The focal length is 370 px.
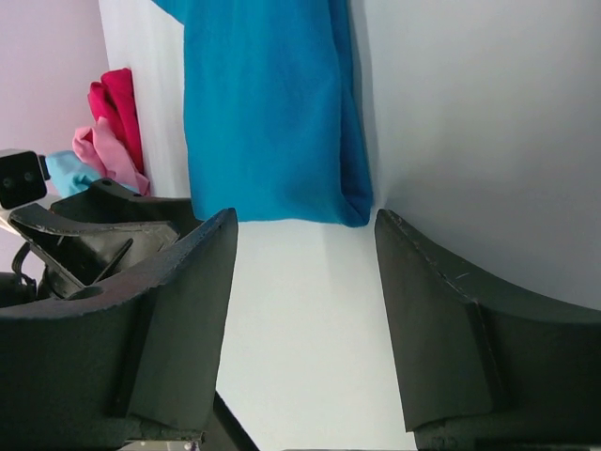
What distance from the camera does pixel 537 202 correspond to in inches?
3.85

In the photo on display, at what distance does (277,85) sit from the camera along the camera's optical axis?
16.9cm

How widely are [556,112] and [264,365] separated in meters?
0.23

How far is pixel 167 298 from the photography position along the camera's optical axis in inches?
3.19

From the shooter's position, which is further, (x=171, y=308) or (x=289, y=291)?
(x=289, y=291)

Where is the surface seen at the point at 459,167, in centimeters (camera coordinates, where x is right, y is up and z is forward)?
(4.9, 1.9, 11.6)

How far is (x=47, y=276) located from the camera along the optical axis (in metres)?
0.28

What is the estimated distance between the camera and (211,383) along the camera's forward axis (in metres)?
0.12

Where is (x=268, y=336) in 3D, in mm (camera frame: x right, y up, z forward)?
(-25, -75, 253)

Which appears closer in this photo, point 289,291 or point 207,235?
point 207,235

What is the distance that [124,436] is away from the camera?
0.226 ft

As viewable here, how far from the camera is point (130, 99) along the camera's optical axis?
0.50m

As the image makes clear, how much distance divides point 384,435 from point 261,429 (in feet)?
0.51

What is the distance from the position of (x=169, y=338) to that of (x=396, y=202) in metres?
0.09

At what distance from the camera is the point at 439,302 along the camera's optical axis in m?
0.09

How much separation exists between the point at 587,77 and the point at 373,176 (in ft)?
0.25

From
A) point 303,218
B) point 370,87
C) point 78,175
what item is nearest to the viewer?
point 370,87

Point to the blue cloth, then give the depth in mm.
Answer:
(268, 121), 181 mm
